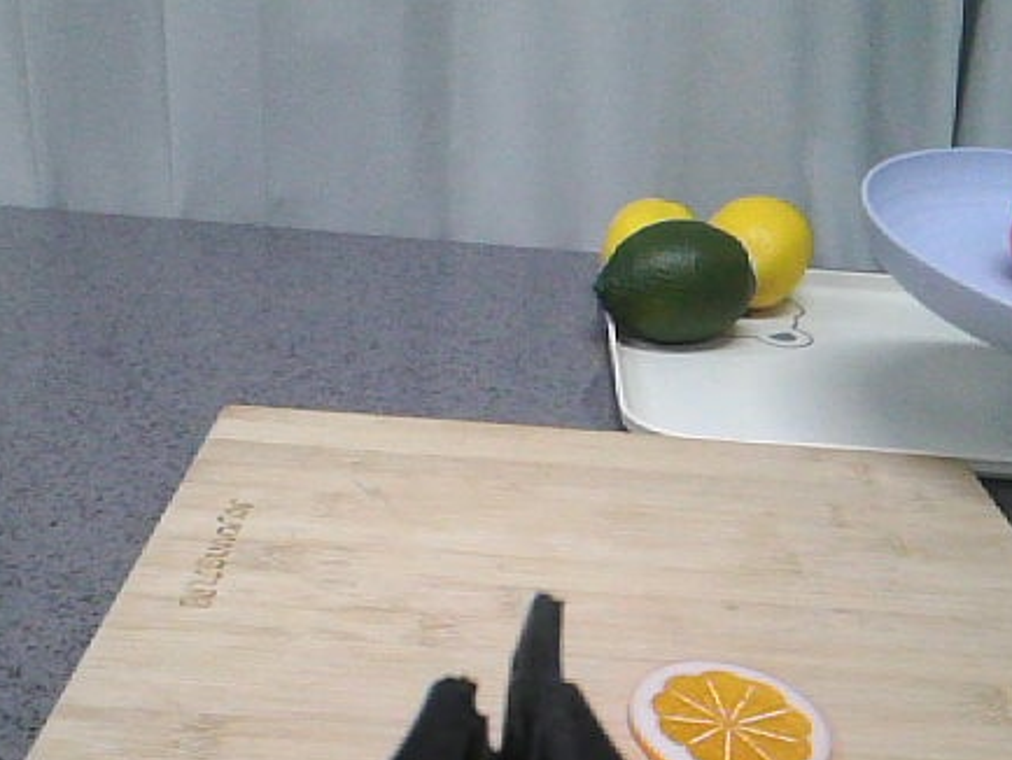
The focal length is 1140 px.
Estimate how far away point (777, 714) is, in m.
0.34
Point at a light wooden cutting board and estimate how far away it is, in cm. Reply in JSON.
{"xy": [336, 560], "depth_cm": 40.1}
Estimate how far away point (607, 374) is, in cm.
60.6
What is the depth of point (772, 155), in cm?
76.4
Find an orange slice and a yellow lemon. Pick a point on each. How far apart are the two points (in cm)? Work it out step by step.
Orange slice: pixel (726, 728), depth: about 33.1 cm
Yellow lemon: pixel (777, 234), depth: about 66.4 cm
Gap across the image: about 23.9 cm
Depth gap = 66.4 - 33.1 = 33.3 cm
Distance = sqrt(gap across the image^2 + depth gap^2) = sqrt(23.9^2 + 33.3^2) = 41.0 cm
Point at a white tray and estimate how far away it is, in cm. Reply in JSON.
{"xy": [849, 367], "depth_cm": 63.3}
